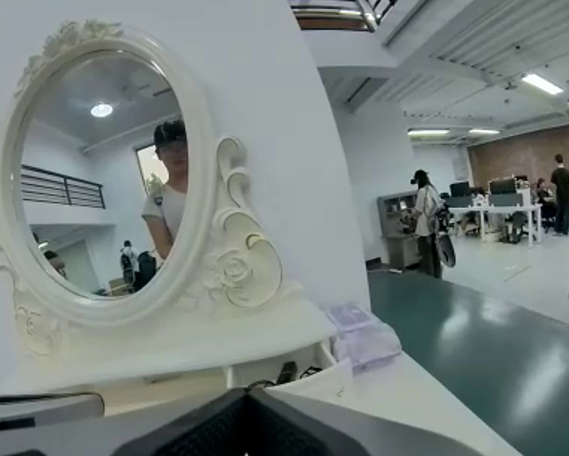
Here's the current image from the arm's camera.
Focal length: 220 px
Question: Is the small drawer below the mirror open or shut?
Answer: The drawer is open.

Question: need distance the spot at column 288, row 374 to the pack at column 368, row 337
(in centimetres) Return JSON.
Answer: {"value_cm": 13.4}

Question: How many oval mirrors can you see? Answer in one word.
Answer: One

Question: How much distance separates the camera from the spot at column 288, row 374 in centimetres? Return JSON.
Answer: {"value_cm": 27.5}

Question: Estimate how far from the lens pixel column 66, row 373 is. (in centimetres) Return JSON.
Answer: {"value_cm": 24.9}

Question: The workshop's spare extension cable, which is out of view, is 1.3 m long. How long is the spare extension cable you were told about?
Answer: The spare extension cable is 1.3 m long.

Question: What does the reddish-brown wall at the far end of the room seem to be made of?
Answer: It seems to be made of brick.

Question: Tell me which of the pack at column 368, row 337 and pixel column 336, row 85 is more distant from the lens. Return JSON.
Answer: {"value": "pixel column 336, row 85"}

